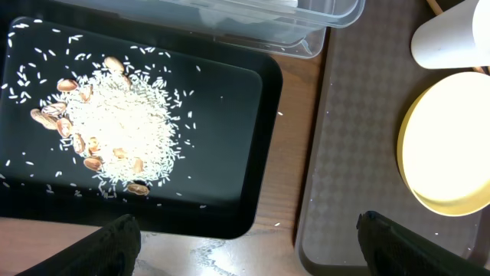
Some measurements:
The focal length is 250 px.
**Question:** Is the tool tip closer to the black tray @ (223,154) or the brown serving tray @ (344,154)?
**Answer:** the black tray

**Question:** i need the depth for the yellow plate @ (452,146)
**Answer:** 33.1 centimeters

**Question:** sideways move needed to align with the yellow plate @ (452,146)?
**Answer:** 27.6 centimeters right

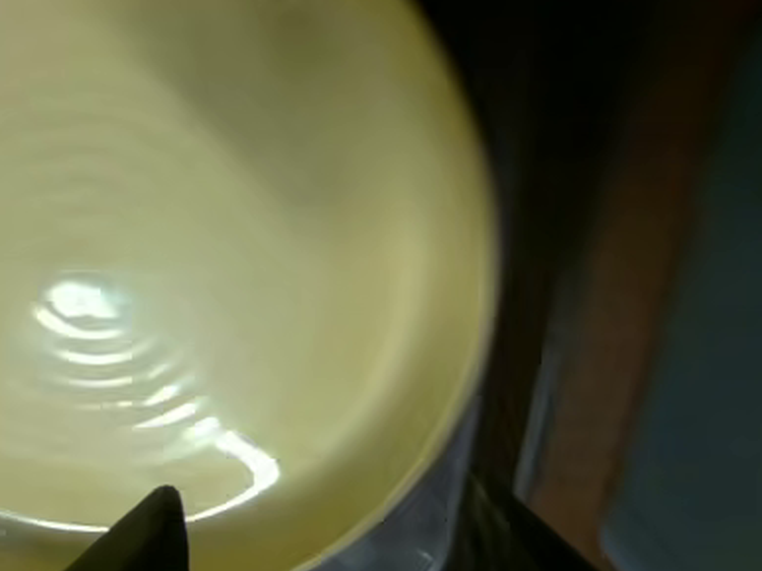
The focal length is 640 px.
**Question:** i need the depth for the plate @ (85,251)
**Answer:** 15.4 centimeters

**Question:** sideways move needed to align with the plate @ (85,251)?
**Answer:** 5.6 centimeters left

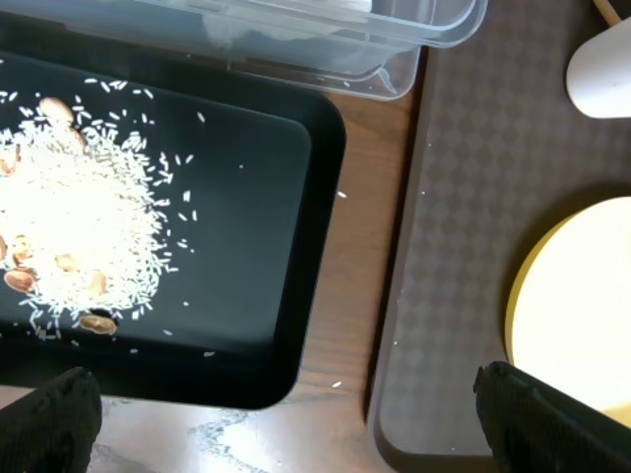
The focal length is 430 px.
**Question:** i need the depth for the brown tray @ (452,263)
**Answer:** 30.7 centimeters

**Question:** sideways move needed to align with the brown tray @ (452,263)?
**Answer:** 12.2 centimeters right

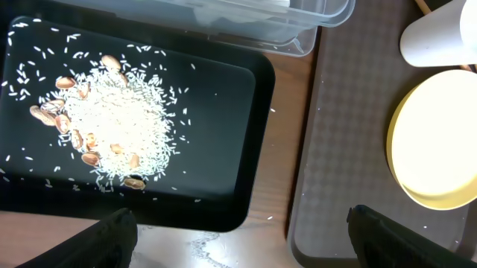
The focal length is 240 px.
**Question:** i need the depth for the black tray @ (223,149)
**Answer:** 28.1 centimeters

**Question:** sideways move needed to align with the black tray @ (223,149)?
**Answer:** 1.9 centimeters left

